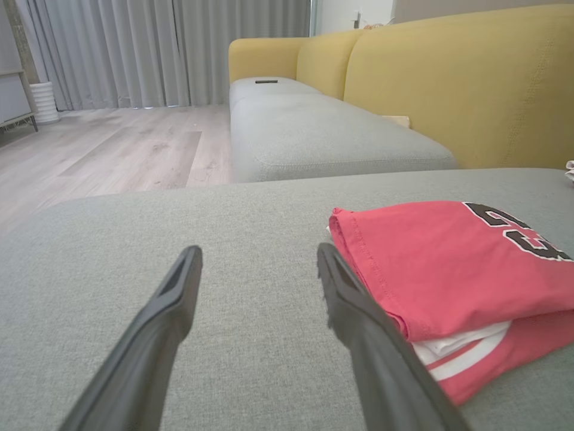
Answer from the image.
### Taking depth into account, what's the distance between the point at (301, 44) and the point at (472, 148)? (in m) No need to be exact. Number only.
2.32

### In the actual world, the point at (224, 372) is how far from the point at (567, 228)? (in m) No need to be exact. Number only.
0.43

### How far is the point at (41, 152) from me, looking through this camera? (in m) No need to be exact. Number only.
1.83

